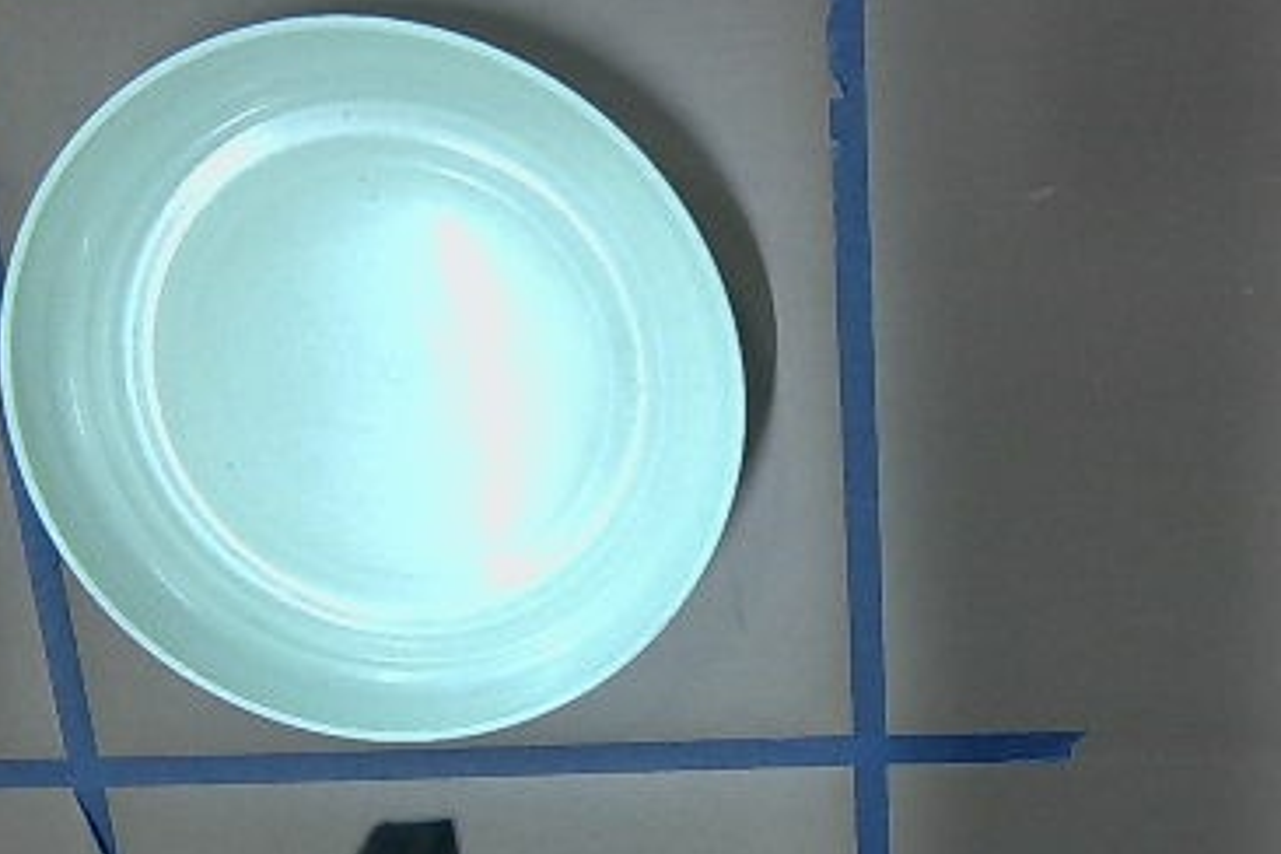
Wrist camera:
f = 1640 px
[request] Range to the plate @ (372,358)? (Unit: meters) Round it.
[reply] 0.45m
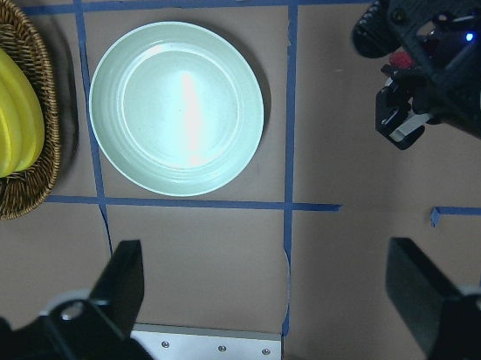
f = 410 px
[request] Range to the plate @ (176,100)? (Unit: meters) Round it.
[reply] 0.47m
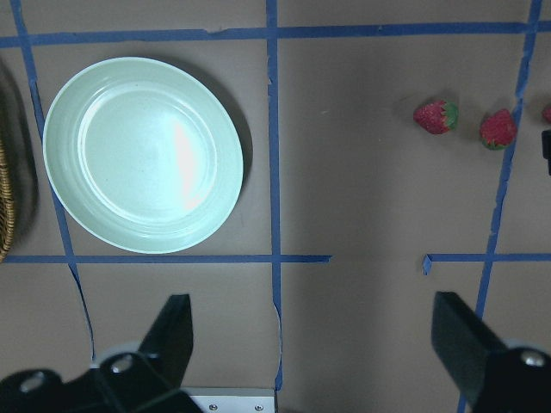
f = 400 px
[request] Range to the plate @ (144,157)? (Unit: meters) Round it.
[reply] 0.41m
